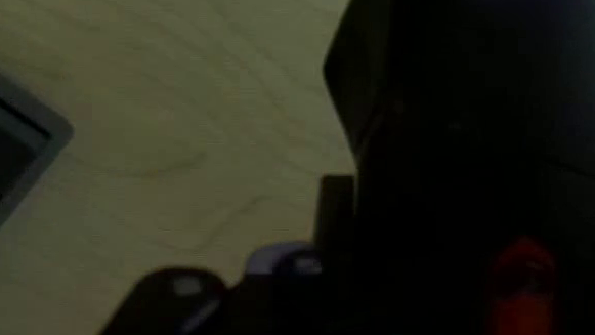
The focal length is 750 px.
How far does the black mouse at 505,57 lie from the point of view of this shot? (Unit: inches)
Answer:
Around 5.3 in.
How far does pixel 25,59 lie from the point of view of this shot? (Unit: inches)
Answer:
Around 8.5 in.
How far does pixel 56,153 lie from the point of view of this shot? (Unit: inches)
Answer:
Around 8.2 in.
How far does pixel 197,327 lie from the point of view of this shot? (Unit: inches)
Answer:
Around 4.2 in.
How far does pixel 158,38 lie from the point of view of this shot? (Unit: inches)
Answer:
Around 9.1 in.
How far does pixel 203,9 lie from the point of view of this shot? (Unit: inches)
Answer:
Around 9.2 in.
